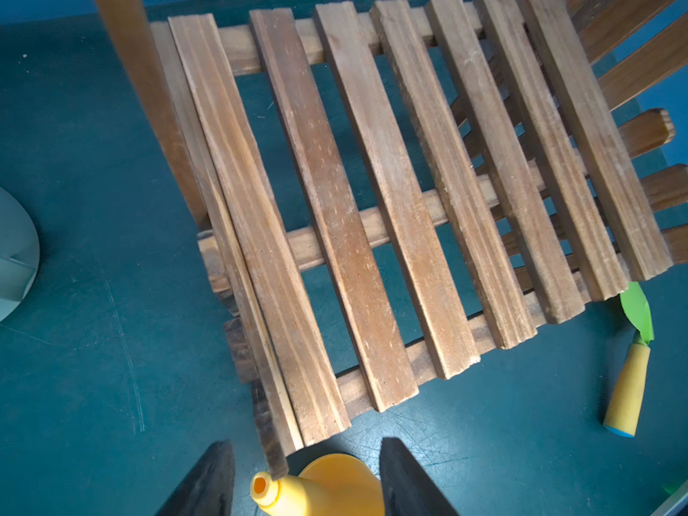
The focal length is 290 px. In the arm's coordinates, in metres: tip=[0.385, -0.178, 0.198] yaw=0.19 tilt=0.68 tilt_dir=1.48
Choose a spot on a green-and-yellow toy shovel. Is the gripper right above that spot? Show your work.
Green-and-yellow toy shovel: pixel (627, 398)
Going straight down, the gripper lands at: (293, 410)
Offset right in the picture ≈ 0.412 m
Offset up in the picture ≈ -0.043 m (as if seen from straight overhead; perspective puts the point's pixel above the landing spot)
Picture right, in the arm's axes = (cos(yaw), sin(yaw)) = (cos(0.19), sin(0.19)) = (0.982, 0.189)
Picture up, in the arm's axes = (-sin(yaw), cos(yaw)) = (-0.189, 0.982)
Move = offset right × picture right + offset up × picture up = 0.412 × (0.982, 0.189) + (-0.043) × (-0.189, 0.982) = (0.413, 0.036) m
Target = tip + move = (0.385, -0.178) + (0.413, 0.036) = (0.798, -0.142) m
Distance to move = √(0.413² + 0.036²) = 0.415 m
Lined up (within 0.02 m)? 0.415 ≥ 0.02, so no
